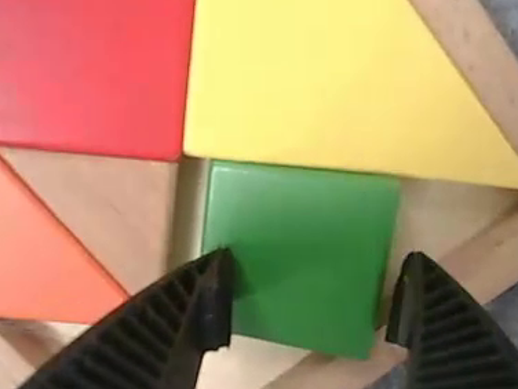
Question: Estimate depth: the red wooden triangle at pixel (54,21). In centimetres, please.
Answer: 11.2 centimetres.

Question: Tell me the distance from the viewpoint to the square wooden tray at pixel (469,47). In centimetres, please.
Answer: 11.6 centimetres.

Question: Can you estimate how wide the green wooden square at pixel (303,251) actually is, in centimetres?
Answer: 3.5 centimetres.

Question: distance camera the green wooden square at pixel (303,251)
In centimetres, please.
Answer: 12.1 centimetres.

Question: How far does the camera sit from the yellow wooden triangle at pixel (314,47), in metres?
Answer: 0.114 metres.

